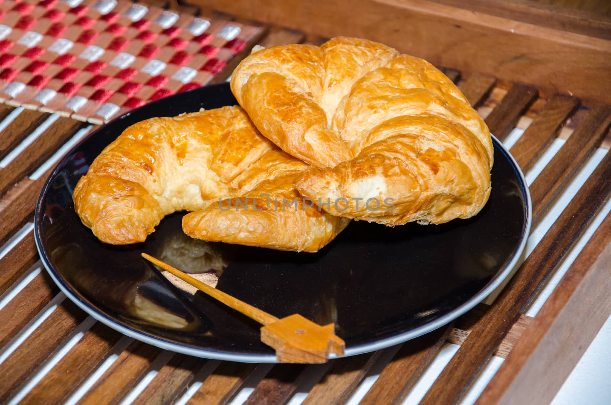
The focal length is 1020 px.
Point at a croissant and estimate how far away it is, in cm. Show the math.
Pixel: (197, 185)
Edge pixels: (87, 172), (346, 219)
Apparent size = sqrt((346 - 87)^2 + (219 - 172)^2) = 263 px
True size: about 13.8 cm
Depth = focal length * true size / apparent size = 1020 * 13.8 / 263 = 53.5 cm
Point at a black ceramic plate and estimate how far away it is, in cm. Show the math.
Pixel: (281, 282)
Edge pixels: (42, 256), (508, 271)
Apparent size = sqrt((508 - 42)^2 + (271 - 256)^2) = 466 px
True size: about 22.8 cm
Depth = focal length * true size / apparent size = 1020 * 22.8 / 466 = 49.9 cm
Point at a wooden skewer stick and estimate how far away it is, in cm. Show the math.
Pixel: (276, 330)
Edge pixels: (142, 255), (340, 354)
Apparent size = sqrt((340 - 142)^2 + (354 - 255)^2) = 221 px
True size: about 9.8 cm
Depth = focal length * true size / apparent size = 1020 * 9.8 / 221 = 45.2 cm
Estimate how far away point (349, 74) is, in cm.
56.0
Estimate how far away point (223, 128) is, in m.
0.563
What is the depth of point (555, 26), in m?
0.649
